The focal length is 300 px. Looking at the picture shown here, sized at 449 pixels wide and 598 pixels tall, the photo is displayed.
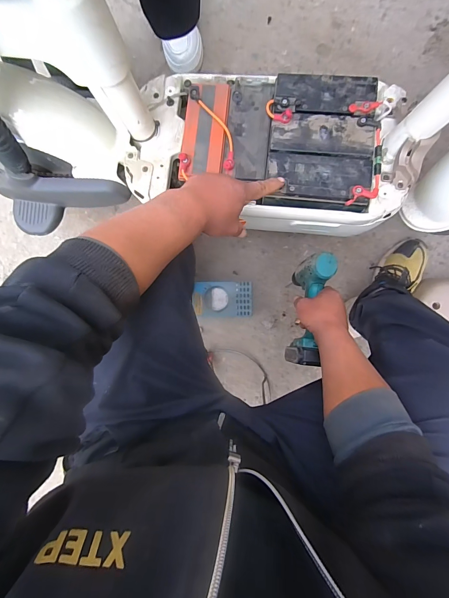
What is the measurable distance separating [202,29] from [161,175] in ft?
1.81

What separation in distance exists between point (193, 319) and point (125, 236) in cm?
17.0

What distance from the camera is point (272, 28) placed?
0.80 m

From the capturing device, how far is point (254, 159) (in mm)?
518

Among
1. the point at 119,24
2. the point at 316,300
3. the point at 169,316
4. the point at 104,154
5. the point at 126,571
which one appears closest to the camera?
the point at 126,571

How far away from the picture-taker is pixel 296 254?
0.80m

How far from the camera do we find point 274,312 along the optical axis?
80.6 cm

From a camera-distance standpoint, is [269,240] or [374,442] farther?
[269,240]

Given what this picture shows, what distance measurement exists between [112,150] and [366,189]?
0.47 meters

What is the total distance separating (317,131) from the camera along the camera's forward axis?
0.52 metres

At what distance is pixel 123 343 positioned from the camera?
35.3 cm

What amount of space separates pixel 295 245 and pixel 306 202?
0.909ft

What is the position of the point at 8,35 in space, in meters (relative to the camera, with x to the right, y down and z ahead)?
(-0.257, -0.313, 0.362)

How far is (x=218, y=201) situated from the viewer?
0.37 meters

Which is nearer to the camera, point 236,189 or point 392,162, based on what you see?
point 236,189

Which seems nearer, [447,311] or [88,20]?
[88,20]

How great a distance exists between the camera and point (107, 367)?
36.6 cm

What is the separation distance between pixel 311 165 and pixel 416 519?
48.1cm

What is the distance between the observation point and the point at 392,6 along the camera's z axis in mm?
785

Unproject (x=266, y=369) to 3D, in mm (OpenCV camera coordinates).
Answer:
(114, 191, 819)

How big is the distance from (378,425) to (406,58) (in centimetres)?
93.7

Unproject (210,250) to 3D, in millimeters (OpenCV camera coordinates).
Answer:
(-37, -129, 814)

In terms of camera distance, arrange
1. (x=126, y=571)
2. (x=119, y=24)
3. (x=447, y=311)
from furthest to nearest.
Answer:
(x=119, y=24) → (x=447, y=311) → (x=126, y=571)
